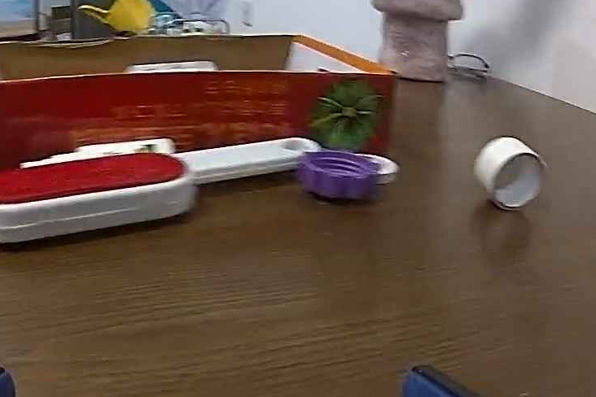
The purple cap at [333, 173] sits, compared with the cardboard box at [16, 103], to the right in the photo.
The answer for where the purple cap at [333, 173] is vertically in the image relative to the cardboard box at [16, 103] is down.
